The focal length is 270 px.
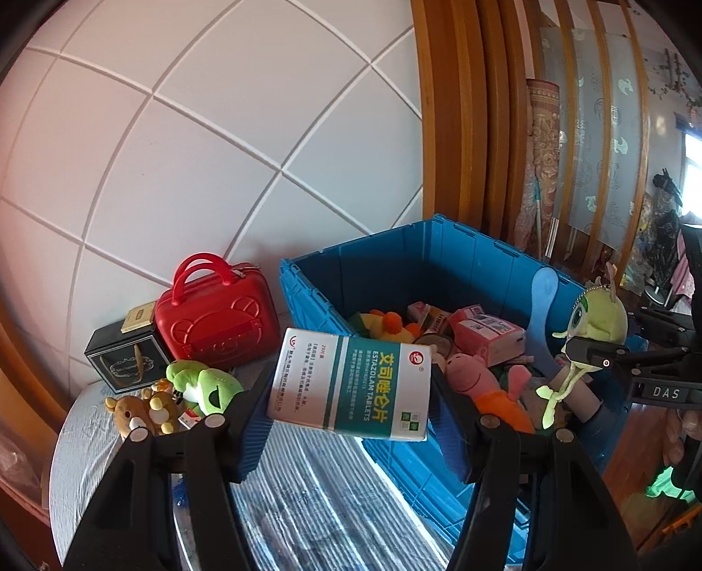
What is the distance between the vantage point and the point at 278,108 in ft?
1.890

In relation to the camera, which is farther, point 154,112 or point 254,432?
point 154,112

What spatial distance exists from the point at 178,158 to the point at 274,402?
2.242 ft

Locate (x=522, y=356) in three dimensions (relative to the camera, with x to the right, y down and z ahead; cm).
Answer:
(30.3, 12.2, 40.1)

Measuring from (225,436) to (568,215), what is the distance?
5.514 ft

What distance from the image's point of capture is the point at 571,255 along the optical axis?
2.199m

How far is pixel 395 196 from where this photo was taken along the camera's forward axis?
0.861 metres

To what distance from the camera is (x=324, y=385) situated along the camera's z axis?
9.1 cm

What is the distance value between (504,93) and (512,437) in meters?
1.041

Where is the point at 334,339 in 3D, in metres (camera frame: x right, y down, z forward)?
(-0.006, 0.020, 0.102)

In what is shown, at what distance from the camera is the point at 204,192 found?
59.4 cm

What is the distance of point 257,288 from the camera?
1.983ft

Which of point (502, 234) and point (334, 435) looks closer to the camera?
point (334, 435)

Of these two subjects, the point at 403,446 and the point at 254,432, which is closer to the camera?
the point at 254,432

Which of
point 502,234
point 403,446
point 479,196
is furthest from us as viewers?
point 502,234

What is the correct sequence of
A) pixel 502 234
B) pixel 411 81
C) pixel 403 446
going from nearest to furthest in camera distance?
1. pixel 403 446
2. pixel 411 81
3. pixel 502 234

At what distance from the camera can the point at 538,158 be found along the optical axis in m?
0.914

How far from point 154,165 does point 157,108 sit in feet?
0.494

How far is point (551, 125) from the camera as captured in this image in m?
0.806

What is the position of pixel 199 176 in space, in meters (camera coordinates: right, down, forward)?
(-0.377, -0.277, 0.568)

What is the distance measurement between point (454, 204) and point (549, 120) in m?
0.700

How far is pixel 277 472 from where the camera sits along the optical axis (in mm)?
429

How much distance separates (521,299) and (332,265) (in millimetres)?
398
